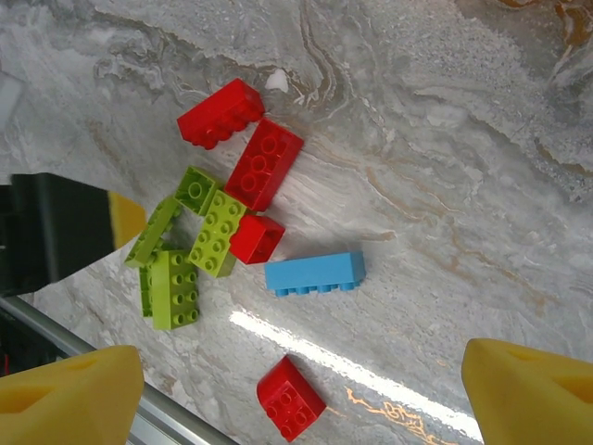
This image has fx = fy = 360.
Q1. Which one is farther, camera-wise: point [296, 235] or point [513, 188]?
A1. Point [296, 235].

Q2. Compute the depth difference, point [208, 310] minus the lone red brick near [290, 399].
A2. 5.6 centimeters.

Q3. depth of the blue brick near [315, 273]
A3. 23.9 centimeters.

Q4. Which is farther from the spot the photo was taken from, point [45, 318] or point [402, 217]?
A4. Point [45, 318].

